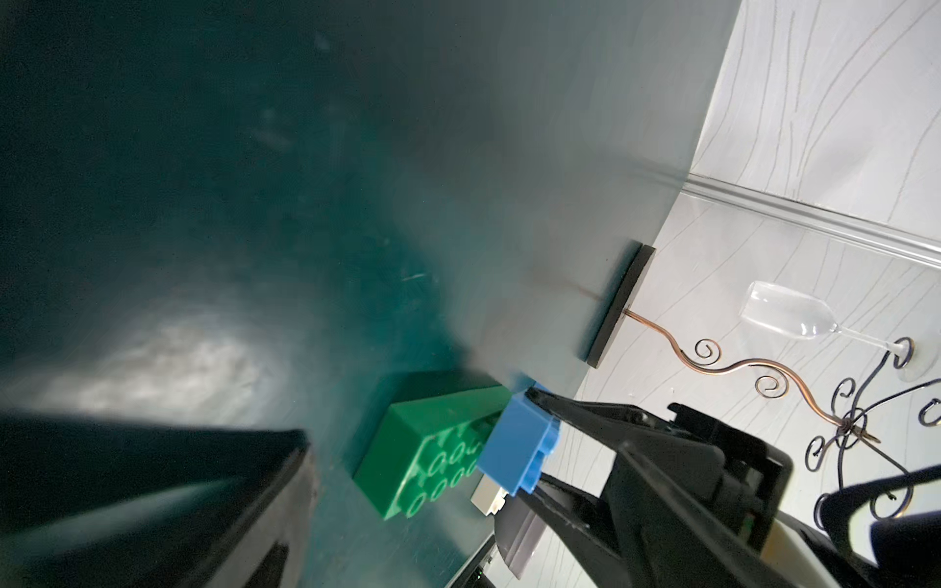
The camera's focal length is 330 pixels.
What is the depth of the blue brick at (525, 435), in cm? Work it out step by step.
Actual size: about 3.4 cm
Endpoints: (499, 484), (540, 409)
Size in the image = sqrt((540 - 499)^2 + (484 - 409)^2) = 85 px
Depth = focal length * actual size / size in the image = 330 * 3.4 / 85 = 13.2 cm
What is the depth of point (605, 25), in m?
0.13
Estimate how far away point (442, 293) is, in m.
0.12
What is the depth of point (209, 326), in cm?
6.0
